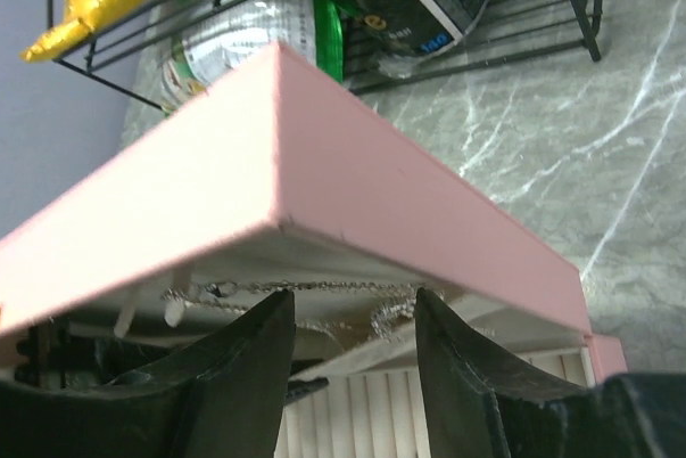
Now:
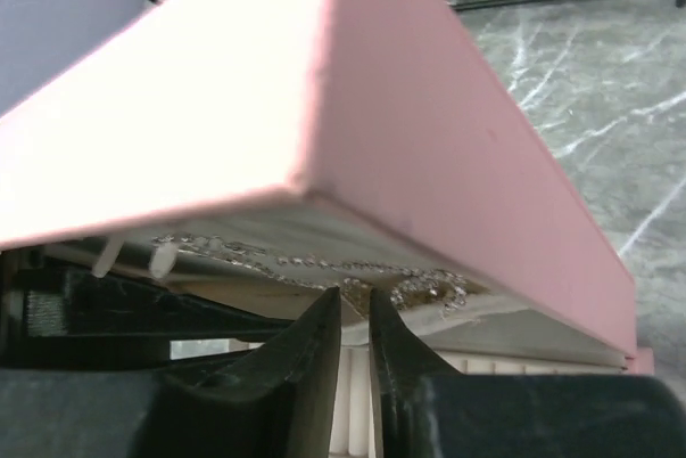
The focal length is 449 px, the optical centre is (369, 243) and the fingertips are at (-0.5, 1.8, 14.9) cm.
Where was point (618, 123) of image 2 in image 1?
[563, 162]
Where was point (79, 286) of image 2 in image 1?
[106, 352]
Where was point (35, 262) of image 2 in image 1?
[63, 339]
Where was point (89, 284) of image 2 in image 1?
[114, 349]
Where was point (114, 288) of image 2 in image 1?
[135, 352]
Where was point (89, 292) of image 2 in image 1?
[115, 357]
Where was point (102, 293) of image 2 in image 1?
[126, 356]
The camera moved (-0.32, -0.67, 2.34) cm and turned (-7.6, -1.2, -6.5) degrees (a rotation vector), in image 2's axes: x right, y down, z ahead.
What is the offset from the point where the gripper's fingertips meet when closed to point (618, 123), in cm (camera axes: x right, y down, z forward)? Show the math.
Same point in image 1: (563, 162)
Lens distortion: small
Without the rotation = (563, 162) rotated by (7.6, 1.2, 6.5) degrees = (592, 122)
Shift in x = 592 - 618 = -26 px
Pixels from centre = 592 - 369 = 223 px
Depth = (focal length · move right - pixels from centre · move ahead) / shift = (449 · (-0.32) - 223 · 2.34) / (-26) = (-143.68 - 521.82) / (-26) = -665.5 / (-26) = 25.6 cm
Right of the camera ≈ 14.4 cm
Down from the camera ≈ -6.9 cm
Offset = (right, down, depth) - fingertips = (14.4, -6.9, 25.6) - (-0.5, 1.8, 14.9) = (14.9, -8.7, 10.7) cm
Between the fingers? no
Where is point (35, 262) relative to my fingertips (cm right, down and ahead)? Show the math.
Same point in image 1: (63, 339)
Lens distortion: small
Without the rotation = (63, 339) rotated by (7.6, 1.2, 6.5) degrees = (75, 244)
Shift in x = 75 - 35 = 40 px
Pixels from centre = 75 - 369 = -294 px
Depth = (focal length · move right - pixels from centre · move ahead) / shift = (449 · (-0.32) - (-294) · 2.34) / 40 = (-143.68 - (-687.96)) / 40 = 544.28 / 40 = 13.6 cm
Right of the camera = (x - centre x) · depth / focal length = (35 - 369) · 13.6 / 449 = -10.1 cm
Down from the camera = (y - centre y) · depth / focal length = (262 - 243) · 13.6 / 449 = 0.6 cm
Offset = (right, down, depth) - fingertips = (-10.1, 0.6, 13.6) - (-0.5, 1.8, 14.9) = (-9.6, -1.2, -1.3) cm
Between the fingers? no
